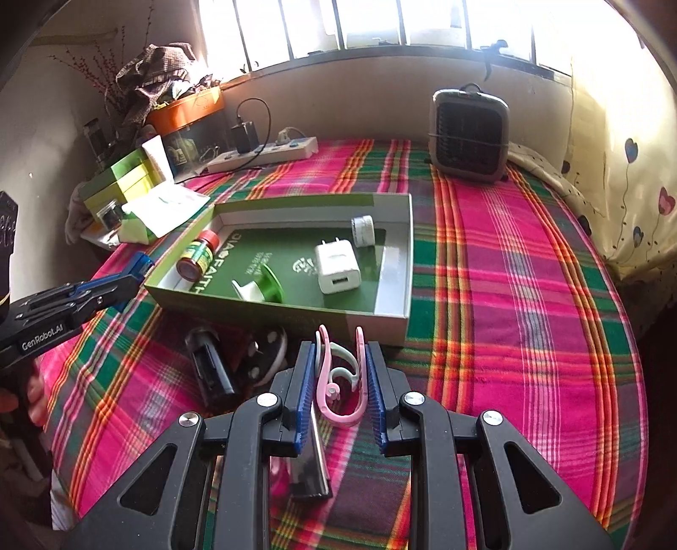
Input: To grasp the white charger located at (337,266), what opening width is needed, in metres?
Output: Around 0.032m across.
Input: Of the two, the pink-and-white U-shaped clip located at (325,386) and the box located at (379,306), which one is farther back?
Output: The box, I'd say.
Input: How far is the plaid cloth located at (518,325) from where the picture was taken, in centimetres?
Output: About 16.4cm from the camera.
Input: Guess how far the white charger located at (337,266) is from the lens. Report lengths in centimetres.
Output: Close to 20.2cm.
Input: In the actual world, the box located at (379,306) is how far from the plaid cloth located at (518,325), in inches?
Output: ~4.5in
